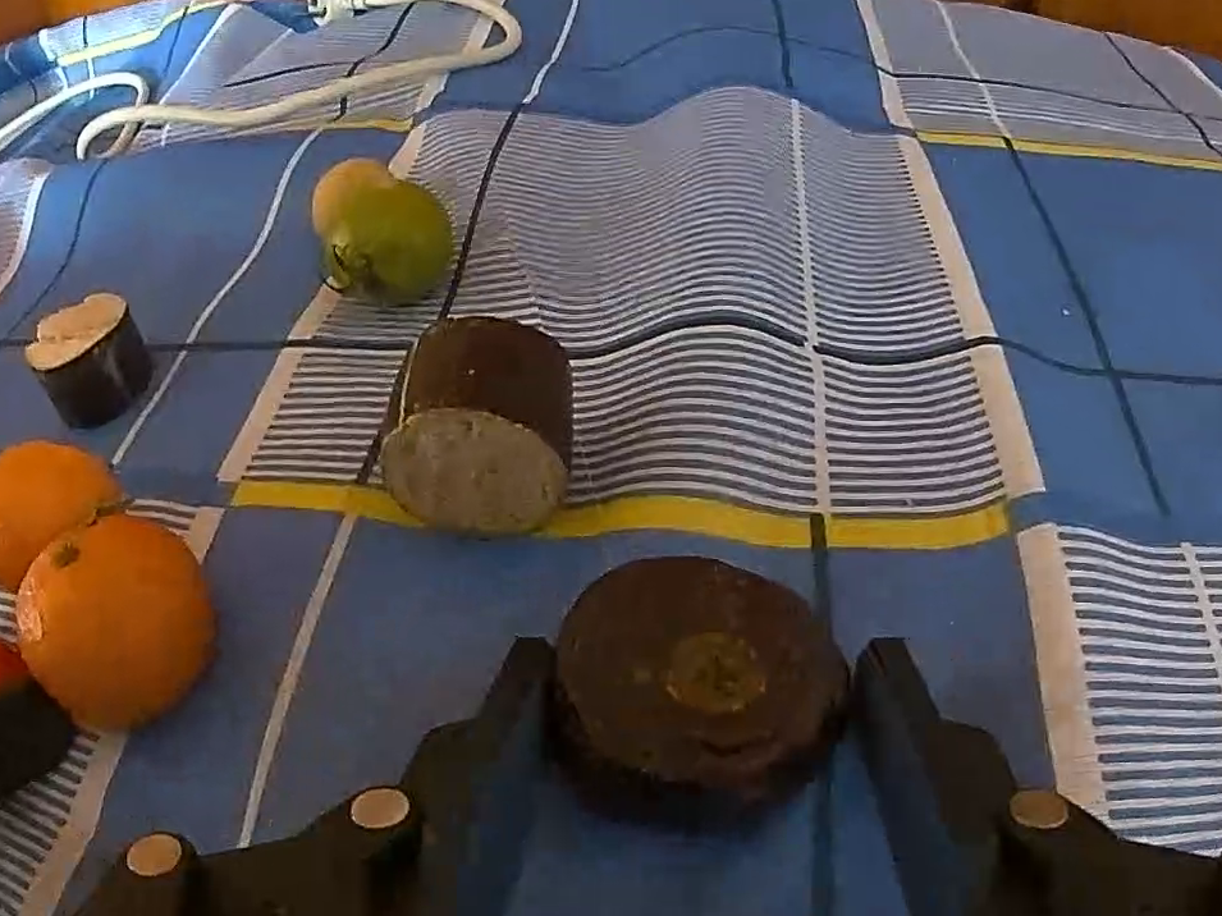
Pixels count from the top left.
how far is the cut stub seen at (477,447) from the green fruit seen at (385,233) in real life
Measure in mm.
80 mm
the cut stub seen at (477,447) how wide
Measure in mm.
31 mm
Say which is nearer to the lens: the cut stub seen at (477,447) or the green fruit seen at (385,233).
the cut stub
